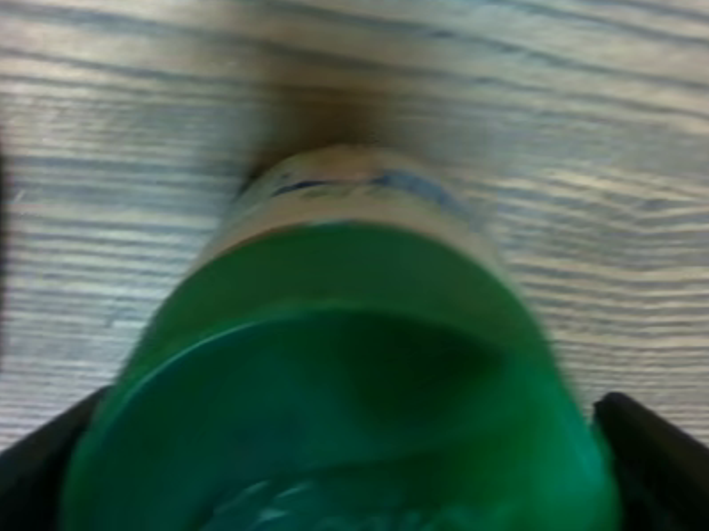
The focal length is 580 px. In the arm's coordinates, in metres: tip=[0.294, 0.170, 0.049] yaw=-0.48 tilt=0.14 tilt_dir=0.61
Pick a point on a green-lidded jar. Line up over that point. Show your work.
Green-lidded jar: at (338, 398)
Going straight down, the gripper lands at: (364, 278)
Offset right in the picture ~ -0.006 m
Offset up in the picture ~ 0.023 m, after correcting for the viewing angle (in raw pixels, the point is below the landing spot)
Picture right, in the arm's axes = (cos(yaw), sin(yaw)) = (cos(-0.48), sin(-0.48)) = (0.887, -0.462)
Picture up, in the arm's axes = (-sin(yaw), cos(yaw)) = (0.462, 0.887)
Move = offset right * picture right + offset up * picture up = -0.006 * (0.887, -0.462) + 0.023 * (0.462, 0.887) = (0.005, 0.023) m
Goal = tip + move = (0.294, 0.170) + (0.005, 0.023) = (0.299, 0.193) m
Length of the move = sqrt(0.005**2 + 0.023**2) = 0.024 m
Already lined up (within 0.02 m)? 0.024 >= 0.02, so no
